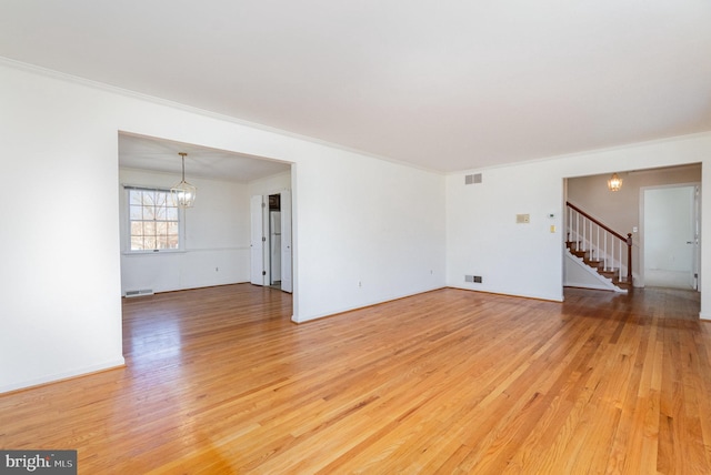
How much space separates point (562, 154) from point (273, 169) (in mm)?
5377

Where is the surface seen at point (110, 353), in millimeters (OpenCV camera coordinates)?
(-2309, 1094, 2926)

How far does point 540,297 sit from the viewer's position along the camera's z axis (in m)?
5.82

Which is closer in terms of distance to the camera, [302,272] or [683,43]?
[683,43]

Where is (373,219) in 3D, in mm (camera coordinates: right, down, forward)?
(323, -323, 5469)

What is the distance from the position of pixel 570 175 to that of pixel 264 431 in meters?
6.03

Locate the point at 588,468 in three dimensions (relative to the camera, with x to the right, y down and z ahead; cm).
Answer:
(126, 126, 168)

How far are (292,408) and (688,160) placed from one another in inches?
243

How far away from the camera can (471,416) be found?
2.17 m

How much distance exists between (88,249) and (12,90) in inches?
54.1

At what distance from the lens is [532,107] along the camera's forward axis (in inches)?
133

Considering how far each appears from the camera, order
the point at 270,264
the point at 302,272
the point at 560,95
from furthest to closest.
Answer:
the point at 270,264
the point at 302,272
the point at 560,95

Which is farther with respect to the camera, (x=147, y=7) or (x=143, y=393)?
(x=143, y=393)

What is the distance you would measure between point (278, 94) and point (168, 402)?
2.84 metres

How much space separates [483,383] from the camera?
264cm

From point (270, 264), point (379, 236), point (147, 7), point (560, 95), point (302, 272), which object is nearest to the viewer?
point (147, 7)

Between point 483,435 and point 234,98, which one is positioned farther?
point 234,98

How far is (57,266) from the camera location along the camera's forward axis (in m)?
2.67

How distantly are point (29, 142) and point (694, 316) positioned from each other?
8188mm

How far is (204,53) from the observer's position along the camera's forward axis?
7.79ft

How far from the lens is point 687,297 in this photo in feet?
19.1

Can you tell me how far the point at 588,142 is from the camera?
4.72 meters

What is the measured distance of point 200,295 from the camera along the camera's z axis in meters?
6.37
